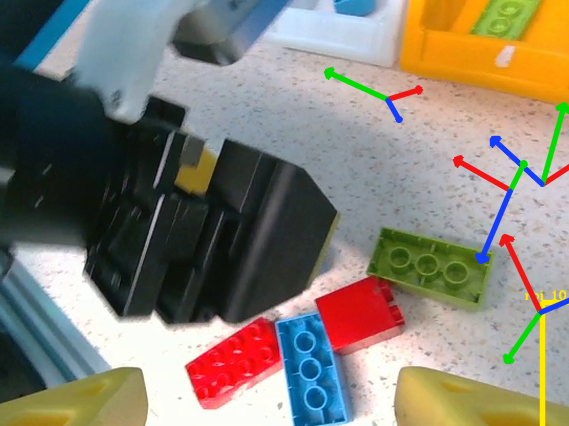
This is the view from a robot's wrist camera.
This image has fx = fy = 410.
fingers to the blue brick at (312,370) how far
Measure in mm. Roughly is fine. 160mm
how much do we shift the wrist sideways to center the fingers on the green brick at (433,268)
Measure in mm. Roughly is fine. right by 97mm
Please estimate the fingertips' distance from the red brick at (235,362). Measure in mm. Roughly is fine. 175mm
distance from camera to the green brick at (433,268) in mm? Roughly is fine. 240mm
